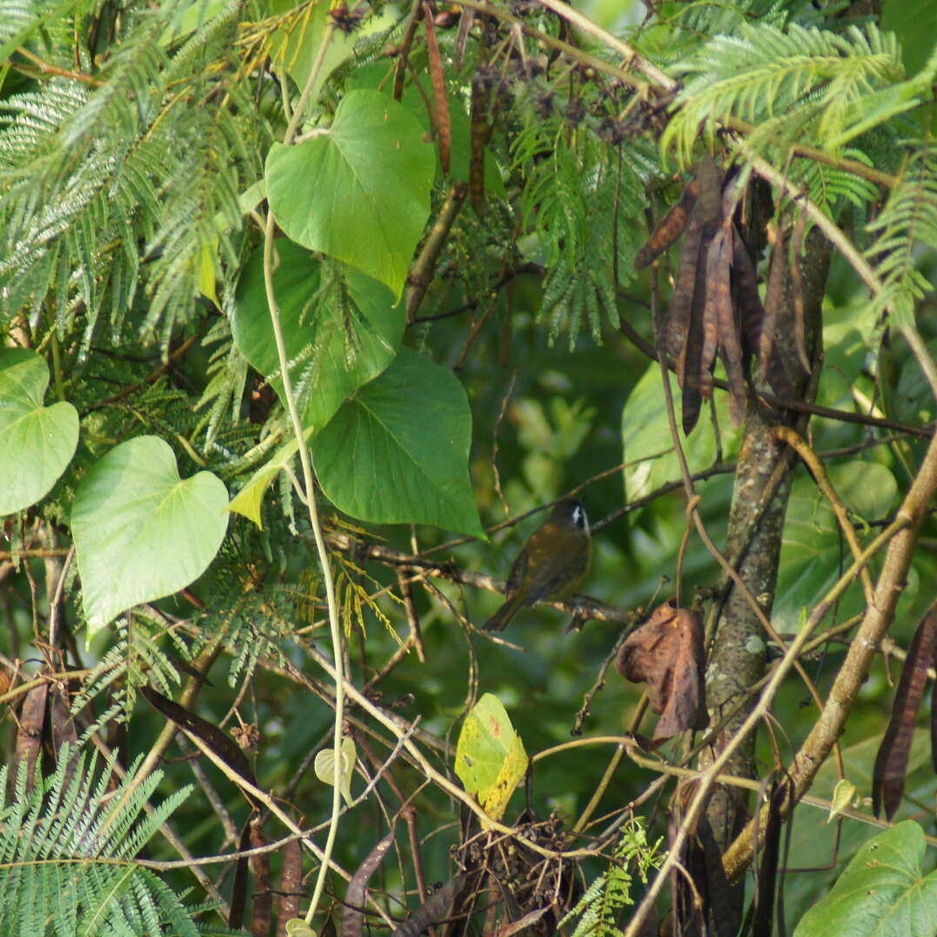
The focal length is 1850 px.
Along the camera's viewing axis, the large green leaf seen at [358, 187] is 132 centimeters out.
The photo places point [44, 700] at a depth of 161 centimeters.
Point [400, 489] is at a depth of 147 centimeters.
